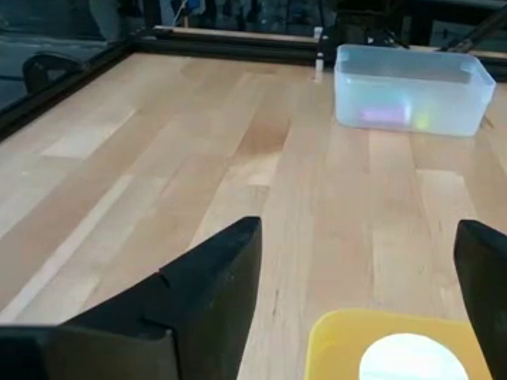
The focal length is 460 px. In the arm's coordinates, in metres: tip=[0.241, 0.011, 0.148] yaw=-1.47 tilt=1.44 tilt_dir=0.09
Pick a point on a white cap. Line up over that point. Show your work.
White cap: at (415, 379)
Going straight down, the gripper lands: below the picture
Error right in the picture: about 0.037 m
Error up in the picture: about 0.040 m
Picture right, in the arm's axes = (cos(yaw), sin(yaw)) = (cos(-1.47), sin(-1.47)) = (0.101, -0.995)
Picture up, in the arm's axes = (-sin(yaw), cos(yaw)) = (0.995, 0.101)
Move = error right * picture right + error up * picture up = 0.037 * (0.101, -0.995) + 0.040 * (0.995, 0.101) = (0.044, -0.033) m
New position = tip + move = (0.241, 0.011) + (0.044, -0.033) = (0.285, -0.022) m
Distance to move = sqrt(0.044^2 + (-0.033)^2) = 0.055 m
Lined up to begin with (within 0.02 m)? 0.055 >= 0.02, so no
